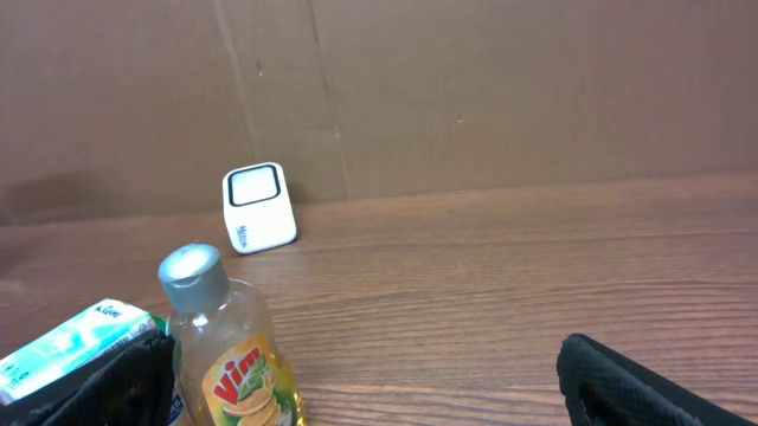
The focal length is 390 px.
Distance from the fingertips to the bottle: 150 mm.
